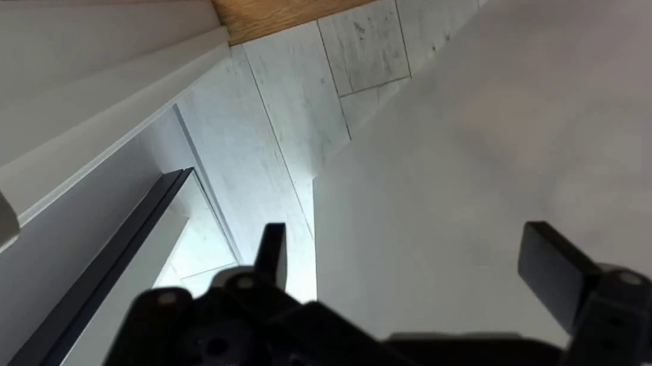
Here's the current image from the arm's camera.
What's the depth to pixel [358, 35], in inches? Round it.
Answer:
Maybe 47 inches.
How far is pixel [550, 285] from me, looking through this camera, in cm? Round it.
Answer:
Maybe 14 centimeters.
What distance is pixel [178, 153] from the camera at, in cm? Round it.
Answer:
Maybe 106 centimeters.
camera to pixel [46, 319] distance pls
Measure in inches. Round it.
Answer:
Depth: 20 inches.
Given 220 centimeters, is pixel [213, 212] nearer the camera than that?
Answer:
yes
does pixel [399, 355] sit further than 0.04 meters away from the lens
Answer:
yes
